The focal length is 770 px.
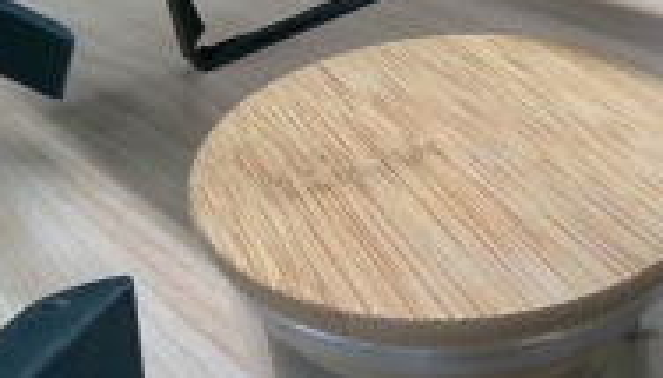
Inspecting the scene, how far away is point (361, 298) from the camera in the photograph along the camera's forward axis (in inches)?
3.04

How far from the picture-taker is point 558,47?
11.8 cm

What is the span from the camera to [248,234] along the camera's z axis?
89 mm

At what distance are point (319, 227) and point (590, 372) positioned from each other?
3.5 centimetres

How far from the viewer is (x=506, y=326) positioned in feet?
0.24

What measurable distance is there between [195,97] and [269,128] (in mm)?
217

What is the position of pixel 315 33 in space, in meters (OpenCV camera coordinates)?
(-0.006, -0.069, 0.354)

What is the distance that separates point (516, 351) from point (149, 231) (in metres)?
0.18

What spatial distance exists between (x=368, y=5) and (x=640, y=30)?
126mm

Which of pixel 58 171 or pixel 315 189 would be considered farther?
pixel 58 171

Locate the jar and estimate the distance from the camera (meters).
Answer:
[460, 203], 0.087 meters

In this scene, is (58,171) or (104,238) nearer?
(104,238)

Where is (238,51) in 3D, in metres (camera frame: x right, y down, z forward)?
(-0.039, -0.058, 0.343)

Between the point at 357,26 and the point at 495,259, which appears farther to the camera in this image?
the point at 357,26

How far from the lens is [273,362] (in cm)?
9.5

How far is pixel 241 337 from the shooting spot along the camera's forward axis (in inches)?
7.82

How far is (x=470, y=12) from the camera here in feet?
1.15

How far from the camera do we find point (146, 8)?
41.2 centimetres
